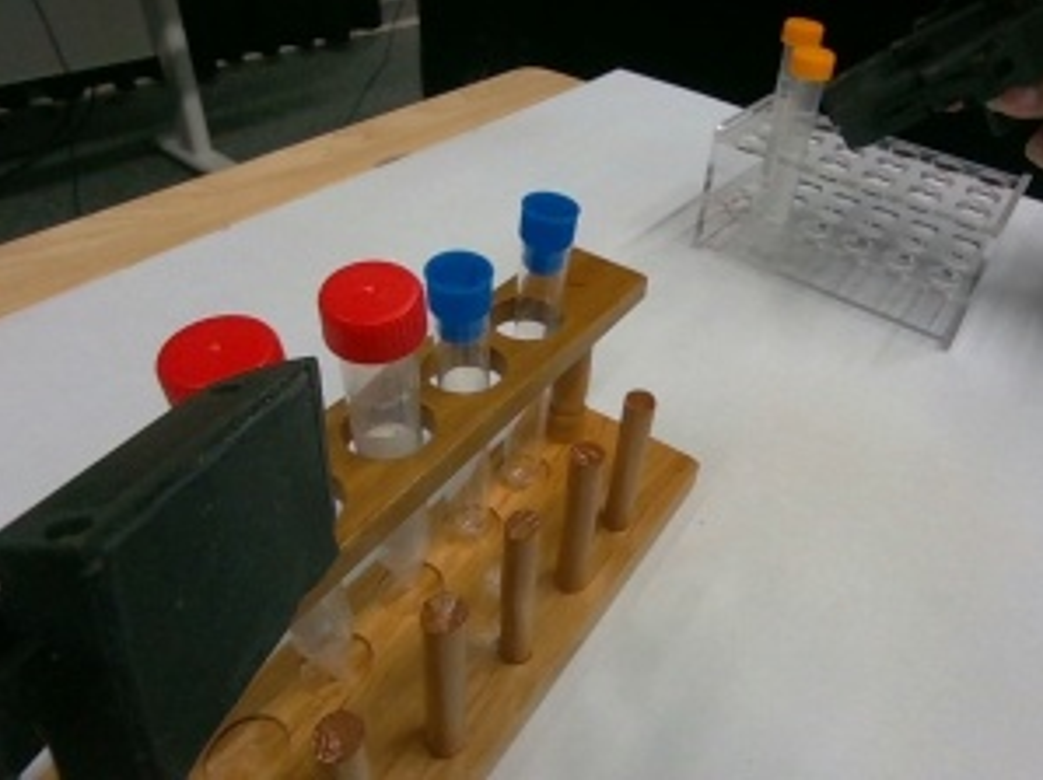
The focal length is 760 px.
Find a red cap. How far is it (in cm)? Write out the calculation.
Location: (372, 299)
Endpoints: (320, 313), (425, 313)
Apparent span = 425 - 320 = 105 px
Physical span ≈ 2.0 cm
Depth = focal length · physical span / apparent span = 760 · 2.0 / 105 = 14.5 cm
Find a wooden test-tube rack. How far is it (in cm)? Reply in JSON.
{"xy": [264, 739], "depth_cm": 19.2}
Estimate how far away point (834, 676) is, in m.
0.243
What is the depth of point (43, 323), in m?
0.332
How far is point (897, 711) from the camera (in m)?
0.235
